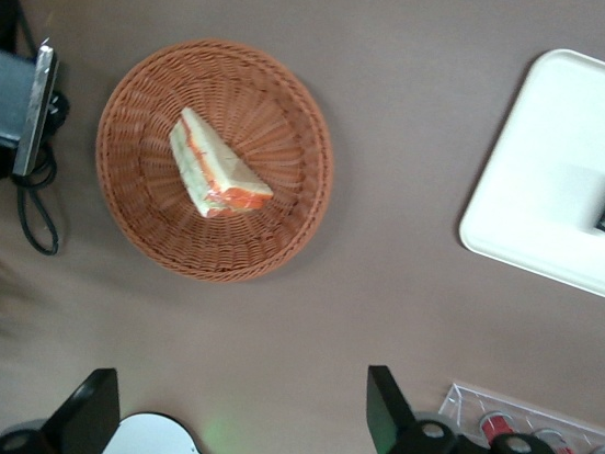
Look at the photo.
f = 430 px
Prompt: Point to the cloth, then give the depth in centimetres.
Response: Cloth not visible

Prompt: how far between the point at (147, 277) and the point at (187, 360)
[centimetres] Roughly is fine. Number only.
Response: 15

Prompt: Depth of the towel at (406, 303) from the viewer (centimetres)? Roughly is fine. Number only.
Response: Not in frame

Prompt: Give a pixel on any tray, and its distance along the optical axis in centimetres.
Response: (561, 172), 54 cm

